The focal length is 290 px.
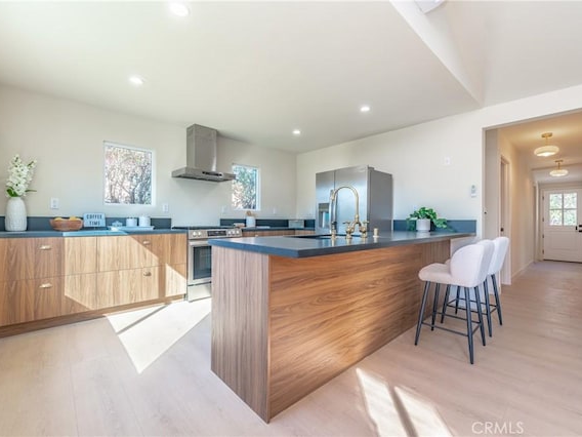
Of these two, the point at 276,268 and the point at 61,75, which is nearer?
the point at 276,268

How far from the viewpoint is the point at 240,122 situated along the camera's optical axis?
3757mm

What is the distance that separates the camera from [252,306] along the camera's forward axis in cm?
150

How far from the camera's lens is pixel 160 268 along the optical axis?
3.29 metres

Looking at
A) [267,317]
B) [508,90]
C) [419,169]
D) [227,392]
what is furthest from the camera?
[419,169]

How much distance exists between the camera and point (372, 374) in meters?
1.80

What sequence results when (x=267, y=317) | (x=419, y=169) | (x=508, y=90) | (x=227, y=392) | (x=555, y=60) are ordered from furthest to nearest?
(x=419, y=169), (x=508, y=90), (x=555, y=60), (x=227, y=392), (x=267, y=317)

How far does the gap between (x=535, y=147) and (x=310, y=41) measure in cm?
512

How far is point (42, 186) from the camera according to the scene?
306cm

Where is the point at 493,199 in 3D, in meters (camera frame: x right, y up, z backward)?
(2.94, 0.27, -4.08)

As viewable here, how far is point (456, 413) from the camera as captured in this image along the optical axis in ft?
4.74

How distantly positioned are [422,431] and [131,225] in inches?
135

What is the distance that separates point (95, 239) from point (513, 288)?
534 cm

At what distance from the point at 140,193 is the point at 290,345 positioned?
3.11 m

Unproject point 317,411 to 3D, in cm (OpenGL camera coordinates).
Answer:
(14, -99, -148)

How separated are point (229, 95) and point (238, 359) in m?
2.47

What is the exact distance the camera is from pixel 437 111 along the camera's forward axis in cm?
328

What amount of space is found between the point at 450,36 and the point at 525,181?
5046mm

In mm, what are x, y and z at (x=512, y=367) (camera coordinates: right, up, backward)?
(1495, -1004, -1891)

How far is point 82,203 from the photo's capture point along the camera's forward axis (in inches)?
129

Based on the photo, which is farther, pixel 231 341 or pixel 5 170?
pixel 5 170

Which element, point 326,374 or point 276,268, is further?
point 326,374

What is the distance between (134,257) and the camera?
310cm
